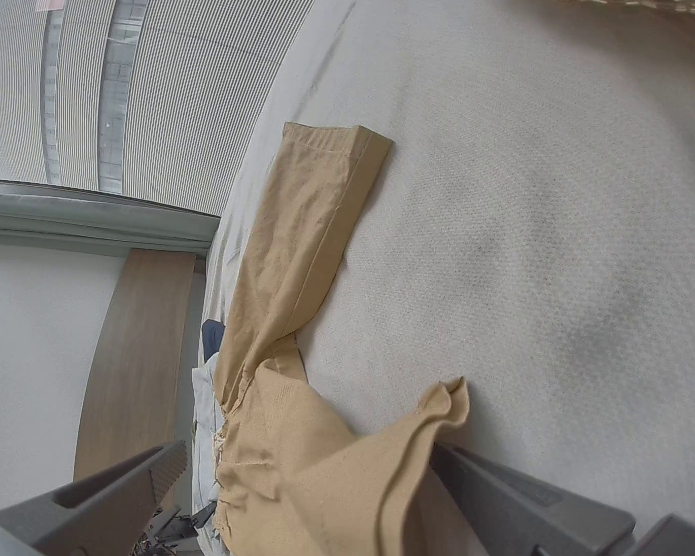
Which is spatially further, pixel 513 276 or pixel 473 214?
pixel 473 214

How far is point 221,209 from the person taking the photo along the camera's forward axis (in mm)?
1355

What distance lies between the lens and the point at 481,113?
0.371 feet

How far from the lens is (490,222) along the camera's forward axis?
0.339 feet

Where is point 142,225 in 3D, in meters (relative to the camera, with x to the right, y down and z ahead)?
(-1.025, -0.303, 1.101)

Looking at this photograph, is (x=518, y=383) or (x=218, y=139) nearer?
(x=518, y=383)

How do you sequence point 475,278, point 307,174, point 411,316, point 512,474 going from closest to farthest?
point 512,474 → point 475,278 → point 411,316 → point 307,174

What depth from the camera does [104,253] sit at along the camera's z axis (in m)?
1.105

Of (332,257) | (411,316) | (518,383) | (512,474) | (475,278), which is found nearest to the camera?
(512,474)

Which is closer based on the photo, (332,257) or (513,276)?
(513,276)

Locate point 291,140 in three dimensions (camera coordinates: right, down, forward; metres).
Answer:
(-0.064, -0.172, 0.306)

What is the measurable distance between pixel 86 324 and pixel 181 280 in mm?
531

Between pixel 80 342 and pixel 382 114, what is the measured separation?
1.400 m

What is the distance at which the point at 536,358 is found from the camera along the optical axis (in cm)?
7.6

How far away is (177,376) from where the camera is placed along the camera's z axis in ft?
2.982

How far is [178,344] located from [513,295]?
1253 millimetres

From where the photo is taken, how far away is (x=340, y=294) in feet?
0.630

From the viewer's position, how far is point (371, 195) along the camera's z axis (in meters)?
0.181

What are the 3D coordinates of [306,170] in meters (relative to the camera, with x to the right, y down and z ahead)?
(-0.043, -0.119, 0.280)

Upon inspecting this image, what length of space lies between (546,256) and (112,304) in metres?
1.463

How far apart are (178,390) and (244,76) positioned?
132.0 centimetres

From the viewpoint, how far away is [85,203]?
91.0 cm

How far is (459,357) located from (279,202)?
26.6cm
